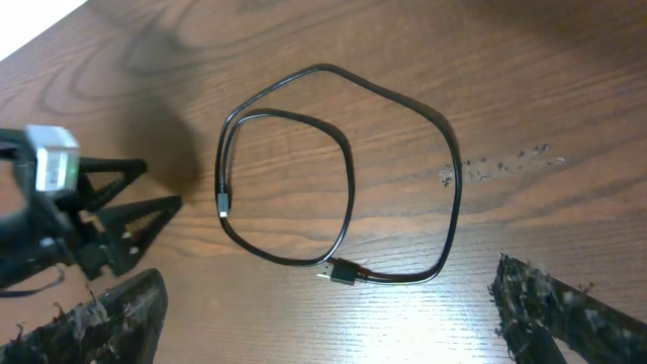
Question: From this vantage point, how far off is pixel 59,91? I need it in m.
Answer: 0.472 m

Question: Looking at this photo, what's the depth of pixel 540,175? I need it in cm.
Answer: 22.9 cm

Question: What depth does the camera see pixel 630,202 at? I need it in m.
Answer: 0.209 m

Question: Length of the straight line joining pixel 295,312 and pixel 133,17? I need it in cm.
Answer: 39.4 cm

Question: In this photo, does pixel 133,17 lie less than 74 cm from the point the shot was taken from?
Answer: yes

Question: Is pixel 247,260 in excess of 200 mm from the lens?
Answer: yes

